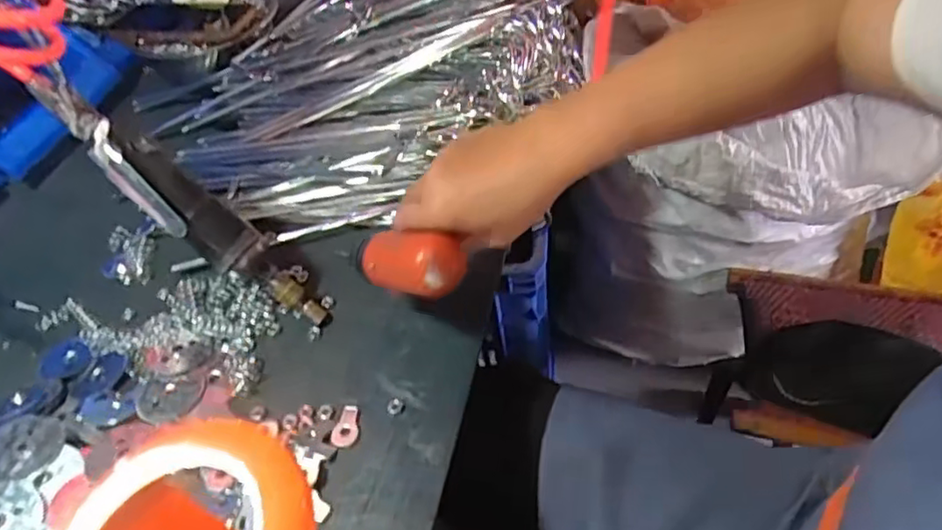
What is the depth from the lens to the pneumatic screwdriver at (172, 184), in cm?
46.7
